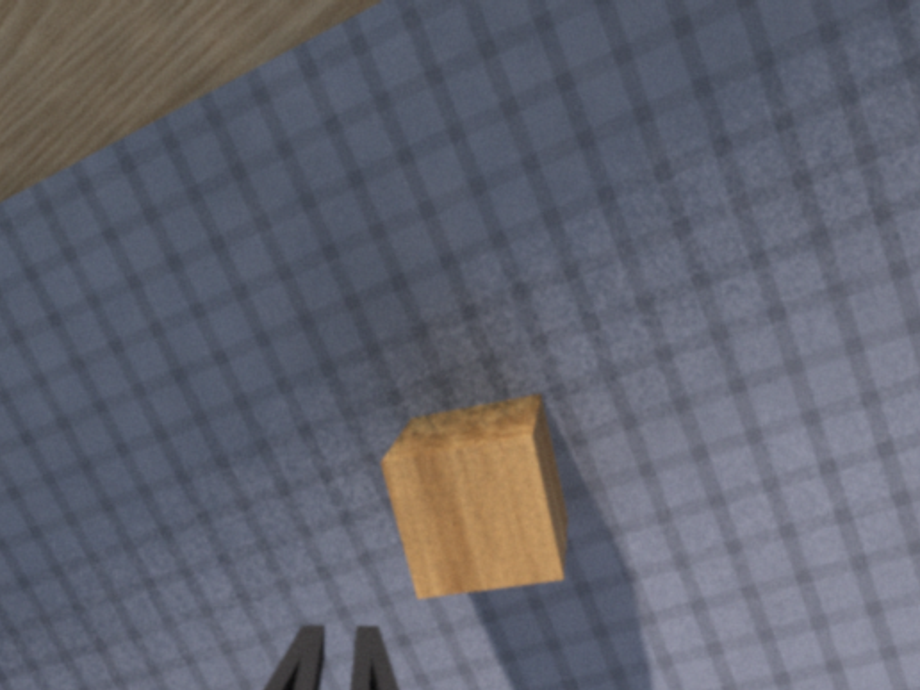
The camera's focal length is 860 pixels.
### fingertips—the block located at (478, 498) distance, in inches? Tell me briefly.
From the end effector fingertips to the block located at (478, 498) it is 3.9 in.

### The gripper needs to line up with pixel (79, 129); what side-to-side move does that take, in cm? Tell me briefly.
Compared with the fingertips, pixel (79, 129) sits off to the side by 9.4 cm left.

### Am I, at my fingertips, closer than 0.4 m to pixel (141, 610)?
Yes.

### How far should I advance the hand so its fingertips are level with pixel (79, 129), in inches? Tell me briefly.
To be level with pixel (79, 129), the gripper must still advance 6.6 in.

